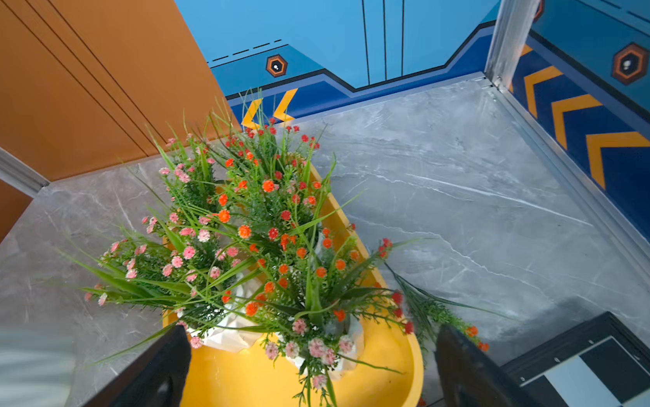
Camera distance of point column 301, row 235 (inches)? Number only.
9.6
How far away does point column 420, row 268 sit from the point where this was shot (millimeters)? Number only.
359
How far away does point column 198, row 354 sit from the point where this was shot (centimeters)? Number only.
33.3
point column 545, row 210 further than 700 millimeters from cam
No
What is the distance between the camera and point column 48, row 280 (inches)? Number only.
19.1
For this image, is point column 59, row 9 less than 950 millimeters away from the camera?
Yes
